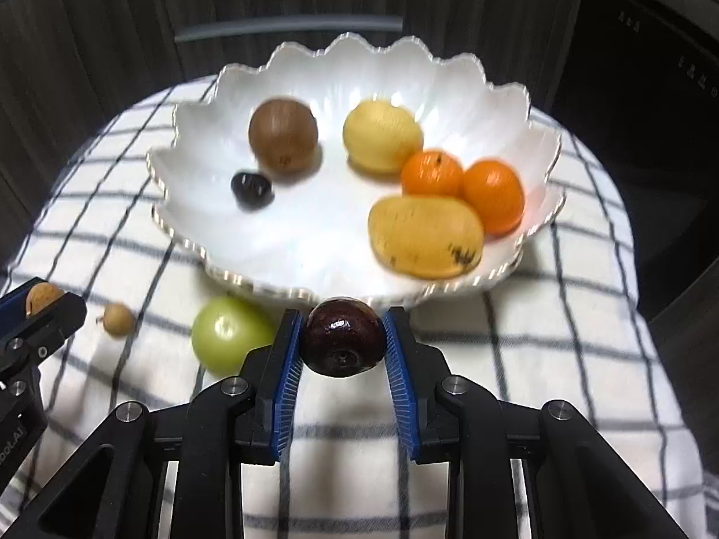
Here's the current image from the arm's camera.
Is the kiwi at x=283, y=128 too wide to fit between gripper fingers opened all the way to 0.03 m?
yes

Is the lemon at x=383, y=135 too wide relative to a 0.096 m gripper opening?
no

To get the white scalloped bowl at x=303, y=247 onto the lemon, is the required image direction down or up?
up

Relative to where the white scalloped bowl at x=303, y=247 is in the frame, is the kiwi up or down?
up

